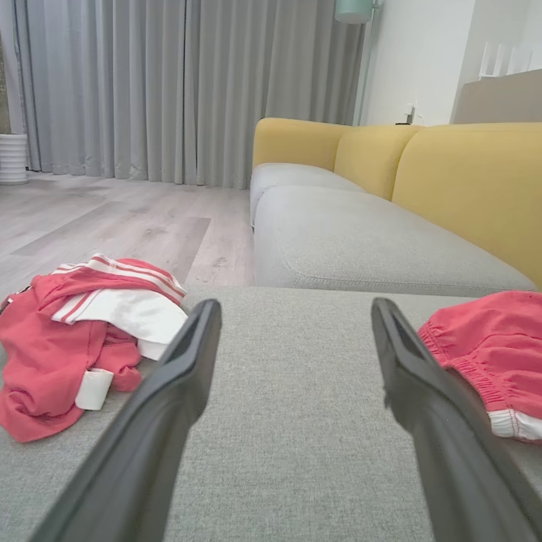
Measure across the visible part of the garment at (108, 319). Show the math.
Physical size ≈ 15.9 cm
Edges: (4, 379), (176, 280)
Size in pixels = √((176 − 4)² + (379 − 280)²) = 198 px
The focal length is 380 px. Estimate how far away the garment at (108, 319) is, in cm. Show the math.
Distance from the camera = focal length × physical size ÷ size in pixels = 380 × 15.9 ÷ 198 = 30.5 cm
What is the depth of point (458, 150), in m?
1.227
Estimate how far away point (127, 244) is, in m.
1.782
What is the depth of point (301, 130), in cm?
278.5
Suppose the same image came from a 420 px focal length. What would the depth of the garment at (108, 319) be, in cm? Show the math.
Distance from the camera = focal length × physical size ÷ size in pixels = 420 × 15.9 ÷ 198 = 33.7 cm
